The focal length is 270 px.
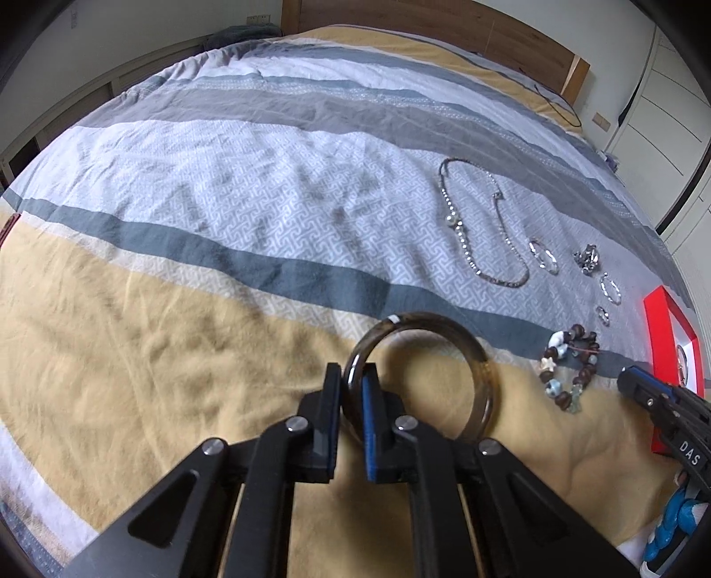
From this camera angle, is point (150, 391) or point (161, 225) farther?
point (161, 225)

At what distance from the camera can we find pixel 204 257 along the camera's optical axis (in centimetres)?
14.5

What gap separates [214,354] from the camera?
0.117m

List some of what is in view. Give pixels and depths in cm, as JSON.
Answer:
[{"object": "bedspread", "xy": [221, 178], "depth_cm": 18.5}]

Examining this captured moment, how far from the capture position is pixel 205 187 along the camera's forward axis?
0.177m

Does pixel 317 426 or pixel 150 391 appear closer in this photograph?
pixel 317 426

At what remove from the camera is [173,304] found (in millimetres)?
126

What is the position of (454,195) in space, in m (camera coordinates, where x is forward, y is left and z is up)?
(0.209, -0.087, 0.088)

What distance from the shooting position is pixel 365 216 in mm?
177

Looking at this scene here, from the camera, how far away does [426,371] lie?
12.9 centimetres

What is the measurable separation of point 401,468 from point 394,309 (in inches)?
3.51

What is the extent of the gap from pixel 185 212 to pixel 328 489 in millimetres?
192

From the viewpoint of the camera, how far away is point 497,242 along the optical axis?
0.612 feet

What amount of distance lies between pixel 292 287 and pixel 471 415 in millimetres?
114

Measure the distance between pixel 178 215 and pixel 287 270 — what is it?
0.099 meters

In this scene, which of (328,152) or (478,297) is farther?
(328,152)

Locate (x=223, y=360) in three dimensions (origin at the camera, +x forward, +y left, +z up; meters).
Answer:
(0.117, 0.061, -0.029)

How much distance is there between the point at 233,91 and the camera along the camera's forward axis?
322 millimetres
